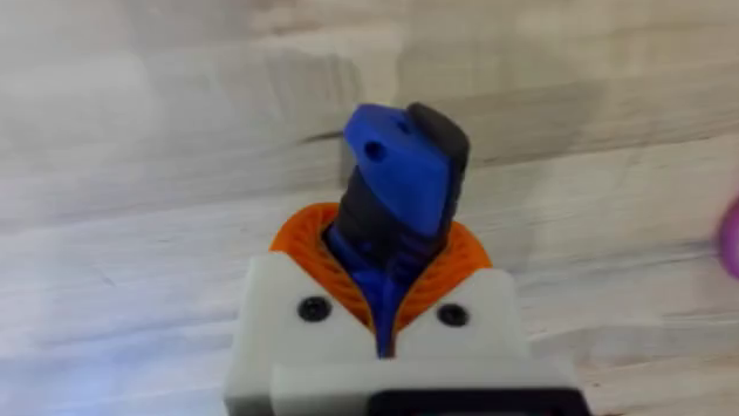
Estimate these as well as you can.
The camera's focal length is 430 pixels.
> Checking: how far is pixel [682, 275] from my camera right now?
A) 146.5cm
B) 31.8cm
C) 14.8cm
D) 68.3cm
B)
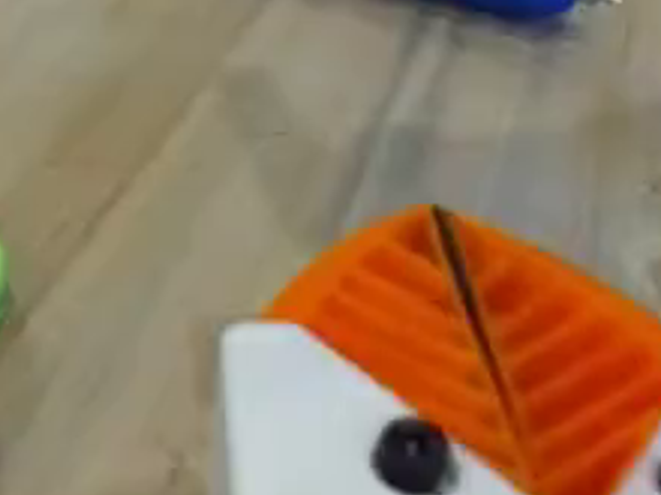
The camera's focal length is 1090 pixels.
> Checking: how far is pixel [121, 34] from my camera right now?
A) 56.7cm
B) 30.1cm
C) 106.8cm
A)
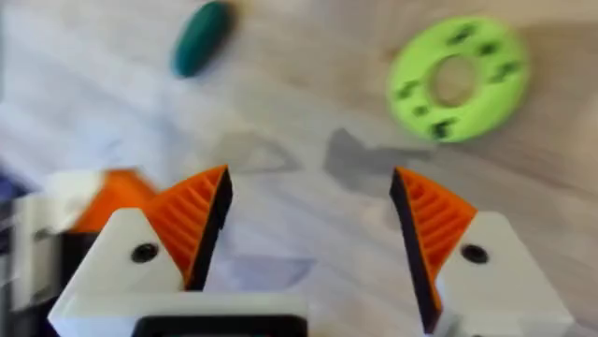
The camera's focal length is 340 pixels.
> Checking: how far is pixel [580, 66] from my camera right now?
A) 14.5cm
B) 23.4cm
B)
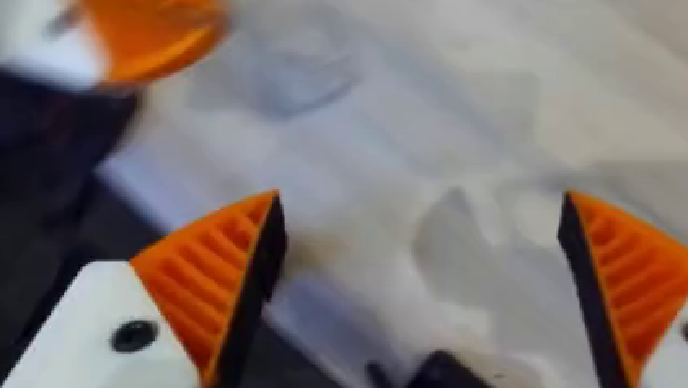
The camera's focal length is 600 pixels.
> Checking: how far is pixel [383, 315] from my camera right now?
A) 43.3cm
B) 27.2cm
A)
